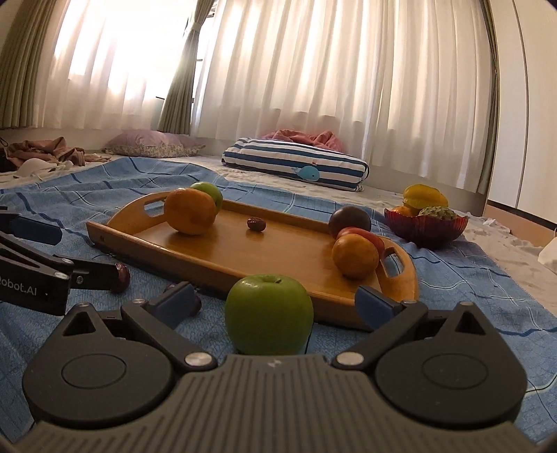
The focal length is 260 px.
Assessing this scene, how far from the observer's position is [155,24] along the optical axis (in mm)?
1226

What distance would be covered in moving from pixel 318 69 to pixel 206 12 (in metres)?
1.006

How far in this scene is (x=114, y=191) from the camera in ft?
1.419

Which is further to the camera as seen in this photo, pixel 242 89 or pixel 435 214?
pixel 242 89

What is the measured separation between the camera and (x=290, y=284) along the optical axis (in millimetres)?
158

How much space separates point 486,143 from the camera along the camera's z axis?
1.310 meters

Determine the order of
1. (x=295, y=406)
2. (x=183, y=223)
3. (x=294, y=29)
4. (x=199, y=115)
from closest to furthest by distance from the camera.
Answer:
(x=295, y=406)
(x=183, y=223)
(x=294, y=29)
(x=199, y=115)

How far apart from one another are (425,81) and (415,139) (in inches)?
17.25

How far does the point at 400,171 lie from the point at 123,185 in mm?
1583

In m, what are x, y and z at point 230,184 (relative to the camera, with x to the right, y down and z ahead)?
(-0.115, -0.095, 0.656)

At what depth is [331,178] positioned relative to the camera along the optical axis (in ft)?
3.724

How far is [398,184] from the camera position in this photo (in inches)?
61.90

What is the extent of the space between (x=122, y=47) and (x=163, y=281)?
1601 mm

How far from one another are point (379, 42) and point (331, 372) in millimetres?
1927

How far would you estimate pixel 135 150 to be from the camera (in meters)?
1.213

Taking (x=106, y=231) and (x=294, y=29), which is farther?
(x=294, y=29)

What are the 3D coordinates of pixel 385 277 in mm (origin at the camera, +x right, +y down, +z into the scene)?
(128, 64, 278)

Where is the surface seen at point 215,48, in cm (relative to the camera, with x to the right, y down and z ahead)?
(-45.4, -132.0, 162.4)

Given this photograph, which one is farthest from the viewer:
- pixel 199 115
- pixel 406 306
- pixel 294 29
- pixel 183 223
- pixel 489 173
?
pixel 199 115

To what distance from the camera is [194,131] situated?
5.946 ft

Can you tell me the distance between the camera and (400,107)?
57.58 inches

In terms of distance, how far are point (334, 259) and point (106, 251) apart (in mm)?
251

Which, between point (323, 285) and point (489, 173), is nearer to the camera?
point (323, 285)
